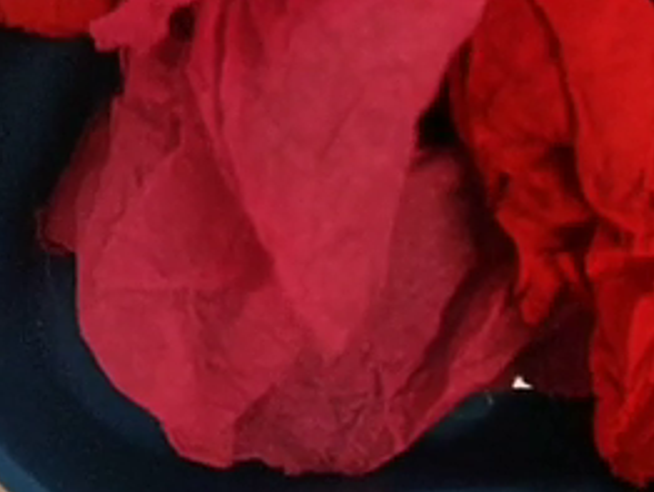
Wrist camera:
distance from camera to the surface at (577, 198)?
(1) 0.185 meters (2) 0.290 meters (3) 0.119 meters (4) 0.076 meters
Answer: (4)
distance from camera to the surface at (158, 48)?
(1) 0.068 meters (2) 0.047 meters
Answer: (1)
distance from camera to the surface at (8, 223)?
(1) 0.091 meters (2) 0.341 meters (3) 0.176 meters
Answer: (1)
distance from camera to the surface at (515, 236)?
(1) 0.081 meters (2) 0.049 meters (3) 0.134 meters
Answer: (1)
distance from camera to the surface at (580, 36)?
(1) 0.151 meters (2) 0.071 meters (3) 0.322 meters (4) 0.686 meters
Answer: (2)
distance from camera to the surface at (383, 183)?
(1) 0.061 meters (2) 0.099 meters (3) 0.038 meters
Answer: (1)
